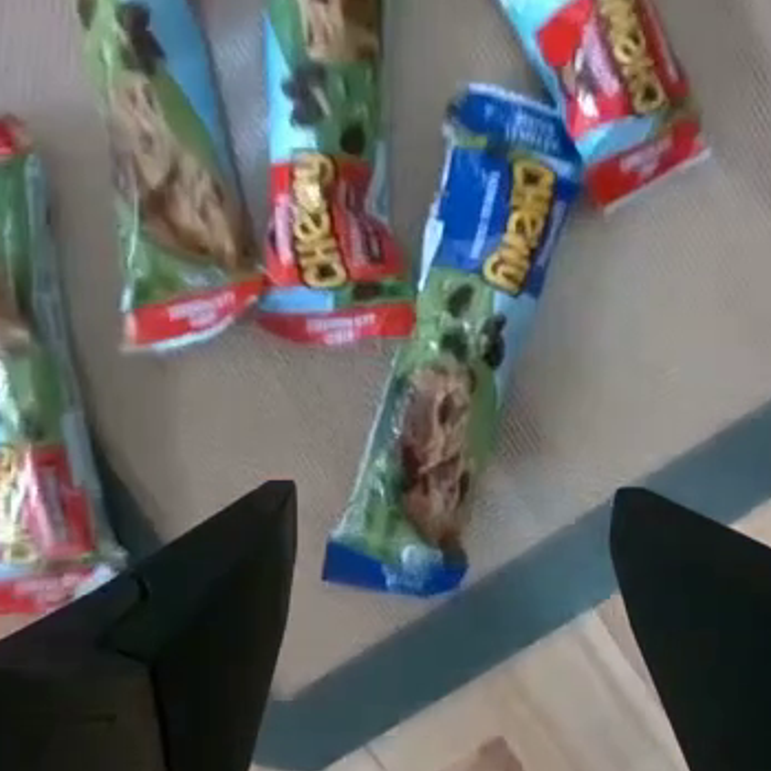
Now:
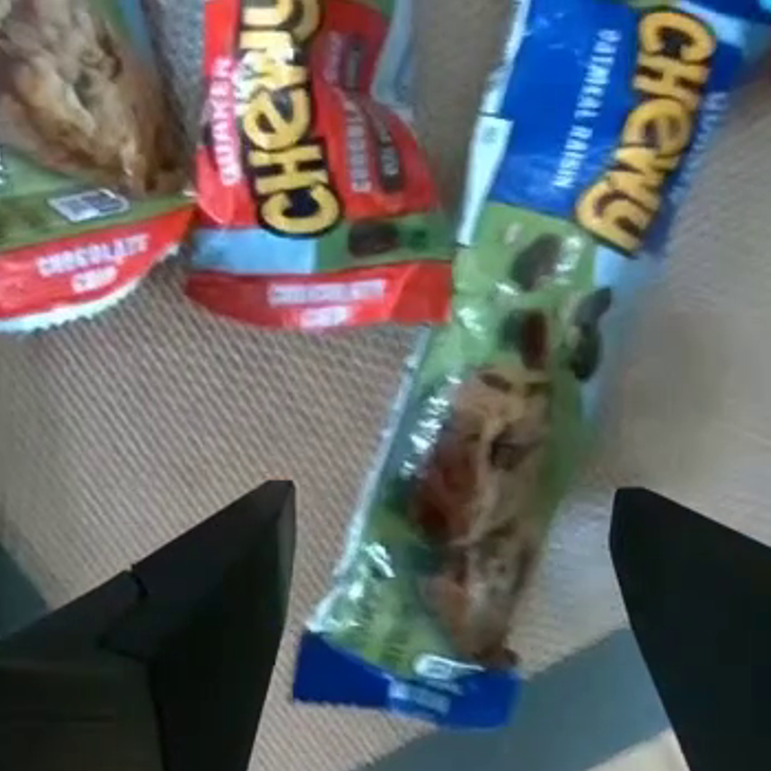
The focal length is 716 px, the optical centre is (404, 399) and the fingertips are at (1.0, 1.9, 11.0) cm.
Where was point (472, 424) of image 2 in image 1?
[427, 396]
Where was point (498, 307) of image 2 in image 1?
[440, 327]
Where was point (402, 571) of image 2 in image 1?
[390, 491]
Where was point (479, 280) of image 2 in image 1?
[429, 312]
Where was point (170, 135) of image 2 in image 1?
[247, 237]
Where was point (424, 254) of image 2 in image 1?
[397, 298]
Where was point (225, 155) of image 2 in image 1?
[283, 246]
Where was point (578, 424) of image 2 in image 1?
[494, 395]
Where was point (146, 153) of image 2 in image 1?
[235, 247]
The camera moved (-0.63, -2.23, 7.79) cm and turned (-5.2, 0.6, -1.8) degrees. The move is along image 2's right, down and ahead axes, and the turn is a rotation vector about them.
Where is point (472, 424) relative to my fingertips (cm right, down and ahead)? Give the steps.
In image 1: (427, 396)
Lens distortion: small
Corrected for the turn = (427, 396) rotated by (5.2, -0.6, 1.8) degrees = (421, 331)
Parallax in y = 331 − 424 = -93 px
Pixels from centre = 331 − 399 = -68 px
Depth = (focal length × move down − pixels from centre × move ahead) / parallax = (716 × (-2.23) − (-68) × 7.79) / (-93) = (-1596.68 − (-529.72)) / (-93) = -1066.96 / (-93) = 11.5 cm
Right of the camera = (x − centre x) × depth / focal length = (472 − 404) × 11.5 / 716 = 1.1 cm
Down from the camera = (y − centre y) × depth / focal length = (424 − 399) × 11.5 / 716 = 0.4 cm
Offset = (right, down, depth) − fingertips = (1.1, 0.4, 11.5) − (1.0, 1.9, 11.0) = (0.1, -1.5, 0.5) cm
Would the fingertips close on that exact spot? maybe
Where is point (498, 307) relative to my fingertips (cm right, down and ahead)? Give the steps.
In image 1: (440, 327)
Lens distortion: small
Corrected for the turn = (440, 327) rotated by (5.2, -0.6, 1.8) degrees = (436, 262)
Parallax in x = 436 − 498 = -62 px
Pixels from centre = 436 − 404 = 32 px
Depth = (focal length × move right − pixels from centre × move ahead) / parallax = (716 × (-0.63) − 32 × 7.79) / (-62) = (-451.08 − 249.28) / (-62) = -700.36 / (-62) = 11.3 cm
Right of the camera = (x − centre x) × depth / focal length = (498 − 404) × 11.3 / 716 = 1.5 cm
Down from the camera = (y − centre y) × depth / focal length = (307 − 399) × 11.3 / 716 = -1.5 cm
Offset = (right, down, depth) − fingertips = (1.5, -1.5, 11.3) − (1.0, 1.9, 11.0) = (0.5, -3.4, 0.3) cm
Would the fingertips close on that exact spot? no
